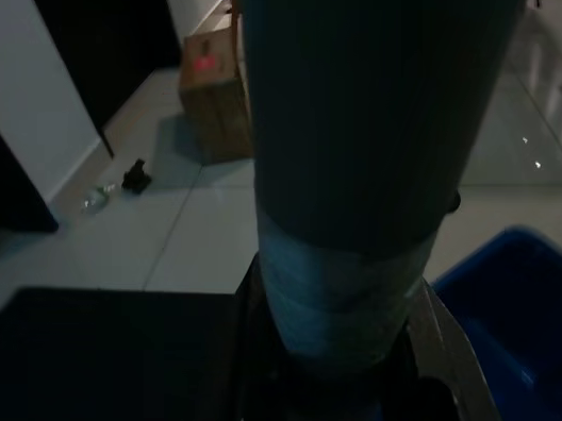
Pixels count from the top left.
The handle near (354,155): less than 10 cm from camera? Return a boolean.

True

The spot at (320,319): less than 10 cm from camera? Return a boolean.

True

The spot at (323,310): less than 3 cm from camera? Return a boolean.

False

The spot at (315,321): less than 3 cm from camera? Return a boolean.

False

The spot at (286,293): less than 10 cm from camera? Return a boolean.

True

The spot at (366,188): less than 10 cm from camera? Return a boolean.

True

